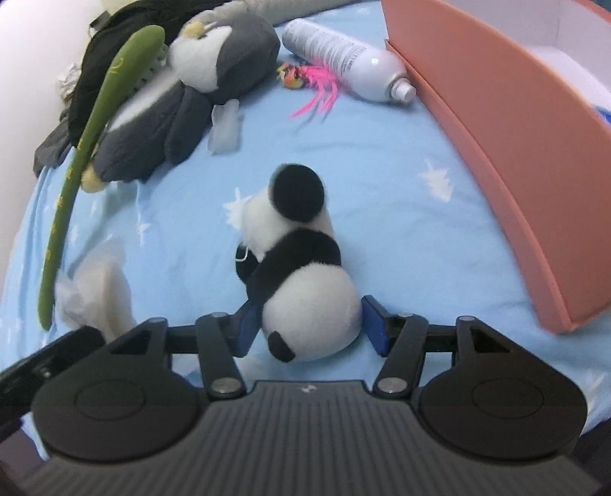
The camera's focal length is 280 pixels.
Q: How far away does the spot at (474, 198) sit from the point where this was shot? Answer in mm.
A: 183 mm
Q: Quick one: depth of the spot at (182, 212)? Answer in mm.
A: 263 mm
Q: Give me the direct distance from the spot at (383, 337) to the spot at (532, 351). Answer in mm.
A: 112 mm
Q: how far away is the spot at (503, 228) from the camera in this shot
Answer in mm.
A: 163 mm
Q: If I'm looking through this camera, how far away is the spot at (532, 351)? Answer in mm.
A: 119 mm
